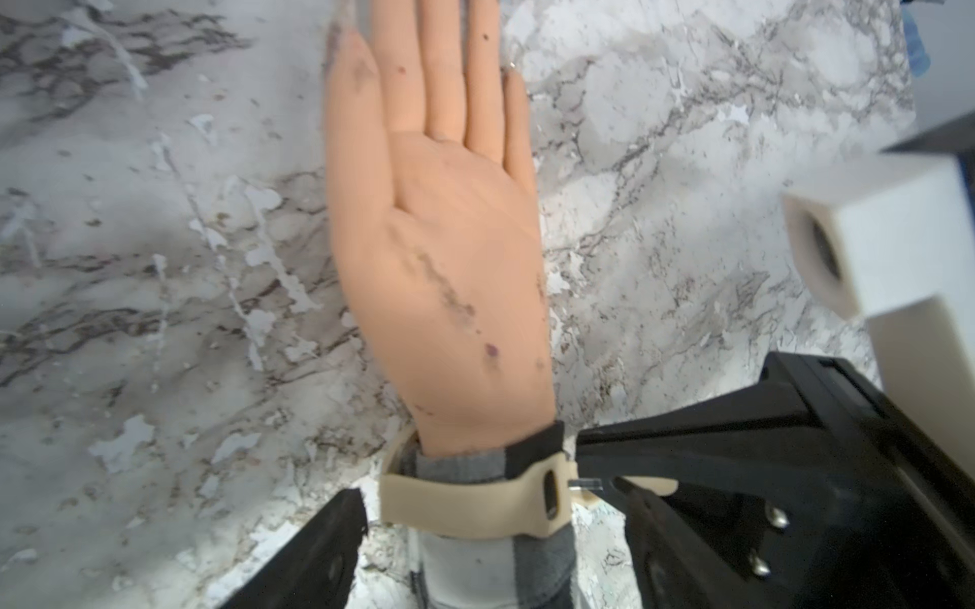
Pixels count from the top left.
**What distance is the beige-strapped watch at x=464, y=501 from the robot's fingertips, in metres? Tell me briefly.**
I'd put it at 0.011 metres.

